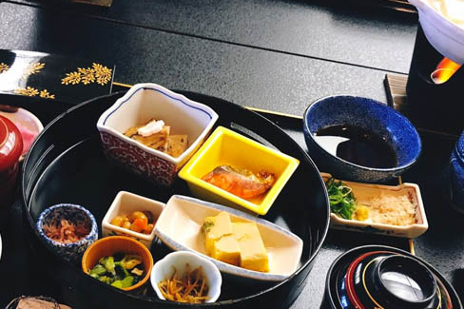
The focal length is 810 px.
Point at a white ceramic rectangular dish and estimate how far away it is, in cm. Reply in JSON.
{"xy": [192, 239], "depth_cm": 63.6}
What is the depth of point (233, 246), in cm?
61.1
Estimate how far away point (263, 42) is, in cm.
90.2
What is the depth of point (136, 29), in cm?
88.5
